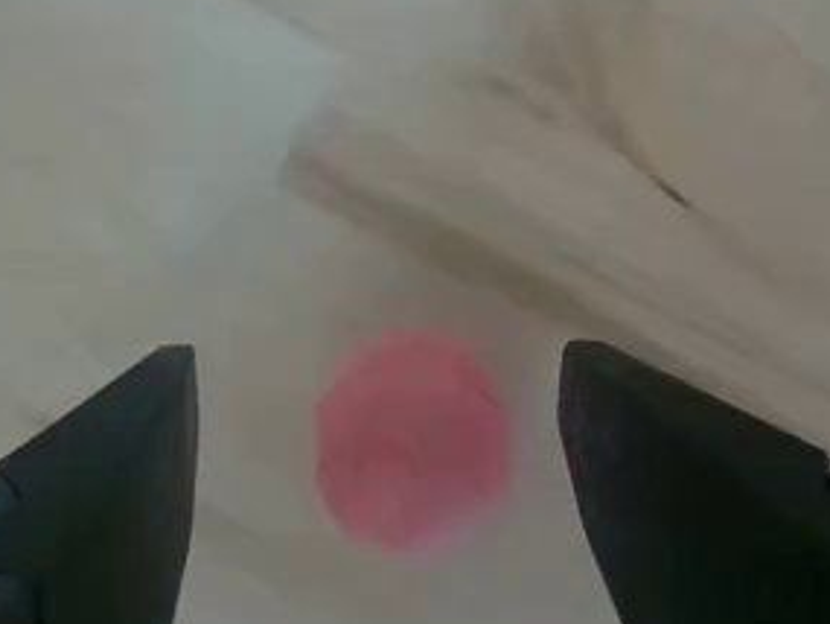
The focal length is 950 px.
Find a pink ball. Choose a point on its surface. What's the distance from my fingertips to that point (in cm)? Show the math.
Where the fingertips would meet: at (384, 377), depth ~ 10.9 cm
Pink ball: at (409, 415), depth ~ 14.5 cm
Forward = object depth - fingertip depth = 14.5 - 10.9 = 3.6 cm
Right of the fingertips ~ 0.7 cm
Down from the fingertips ~ 1.2 cm
Distance = sqrt(forward**2 + right**2 + down**2) = sqrt(3.6**2 + 0.7**2 + 1.2**2) = 3.9 cm
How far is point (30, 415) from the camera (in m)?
0.153
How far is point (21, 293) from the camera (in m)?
0.152
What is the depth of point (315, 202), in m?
0.146
